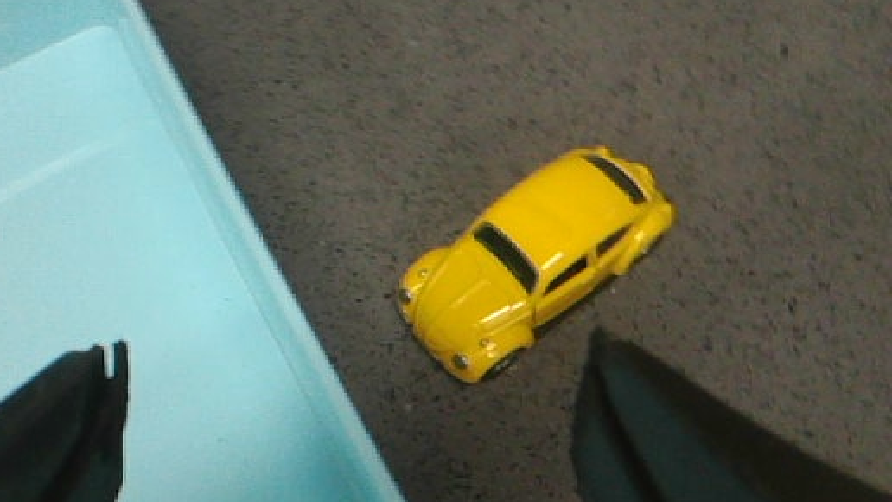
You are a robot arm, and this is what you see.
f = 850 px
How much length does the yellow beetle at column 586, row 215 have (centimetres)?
about 10.6 cm
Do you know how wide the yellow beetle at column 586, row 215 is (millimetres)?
about 45 mm
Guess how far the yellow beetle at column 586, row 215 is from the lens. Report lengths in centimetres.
about 29.2 cm
